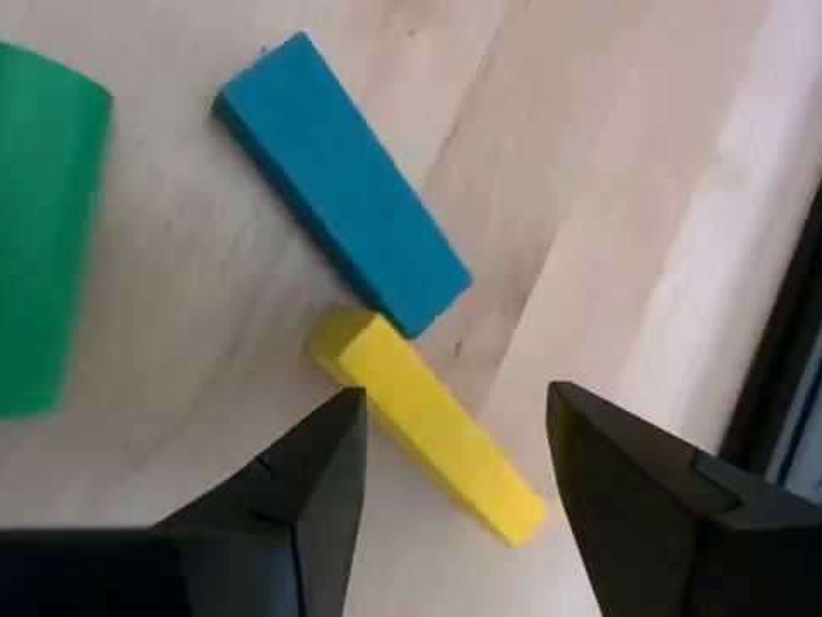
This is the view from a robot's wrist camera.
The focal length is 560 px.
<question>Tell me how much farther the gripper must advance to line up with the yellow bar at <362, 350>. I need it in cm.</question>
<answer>1.7</answer>
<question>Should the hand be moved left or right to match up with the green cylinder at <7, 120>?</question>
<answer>left</answer>
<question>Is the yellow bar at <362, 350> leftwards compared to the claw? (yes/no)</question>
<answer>Yes</answer>
